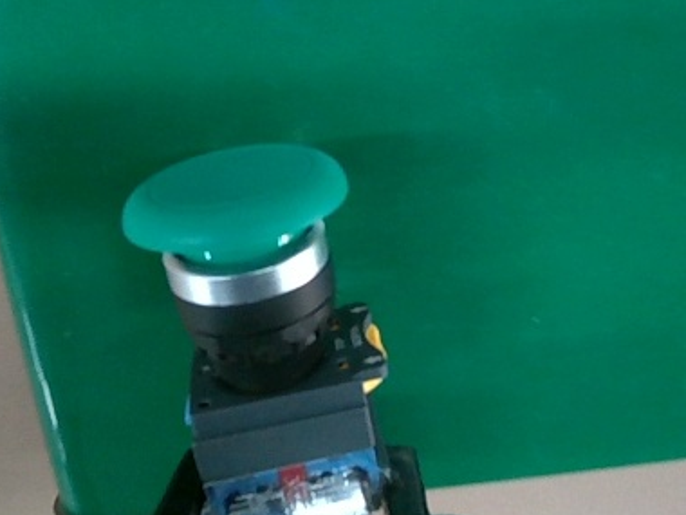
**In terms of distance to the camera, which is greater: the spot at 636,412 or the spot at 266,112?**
spot at 636,412

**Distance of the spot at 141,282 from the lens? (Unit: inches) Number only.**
6.9

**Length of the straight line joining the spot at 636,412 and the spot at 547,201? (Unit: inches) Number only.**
2.7

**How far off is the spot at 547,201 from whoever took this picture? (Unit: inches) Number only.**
6.8

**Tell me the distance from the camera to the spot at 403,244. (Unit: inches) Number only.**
6.9

